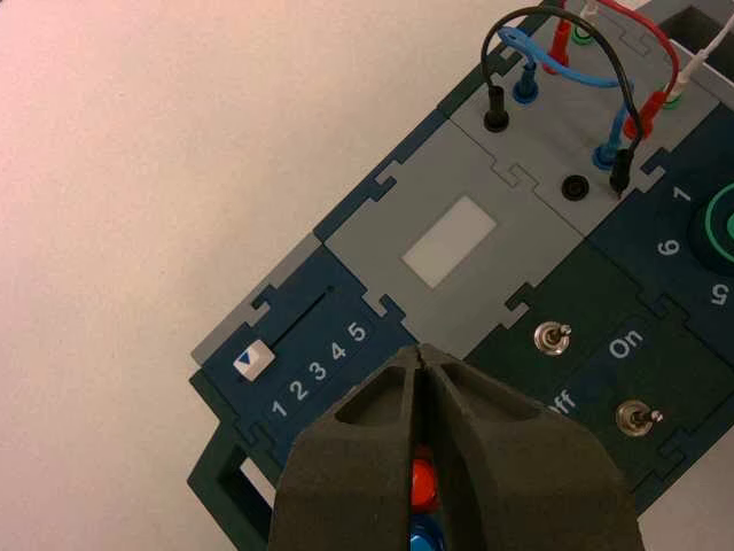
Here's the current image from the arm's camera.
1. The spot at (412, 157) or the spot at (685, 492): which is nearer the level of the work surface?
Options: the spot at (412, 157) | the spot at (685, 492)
the spot at (685, 492)
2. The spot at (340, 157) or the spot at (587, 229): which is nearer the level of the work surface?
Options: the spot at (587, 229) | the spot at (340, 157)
the spot at (340, 157)
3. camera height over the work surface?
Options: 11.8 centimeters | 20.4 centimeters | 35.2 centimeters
35.2 centimeters
